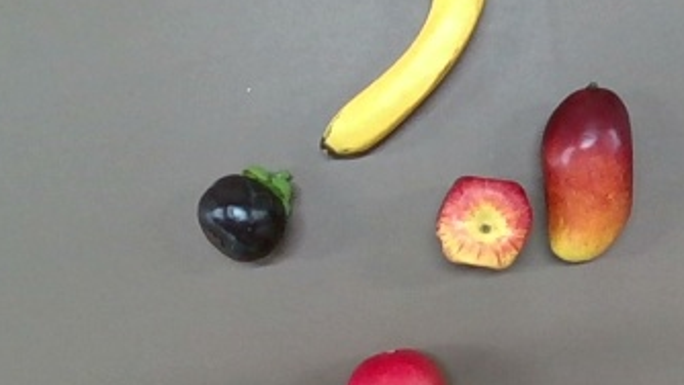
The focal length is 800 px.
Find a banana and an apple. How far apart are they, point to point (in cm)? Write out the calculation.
Banana: pixel (426, 37), depth ≈ 54.7 cm
Apple: pixel (484, 224), depth ≈ 53.2 cm
Gap across the image ≈ 13.4 cm
Depth gap = 54.7 − 53.2 = 1.5 cm
Distance = √(gap across the image² + depth gap²) = √(13.4² + 1.5²) = 13.5 cm
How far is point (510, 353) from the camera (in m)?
0.61
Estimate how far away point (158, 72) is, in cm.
57.9
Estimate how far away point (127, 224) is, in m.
0.59
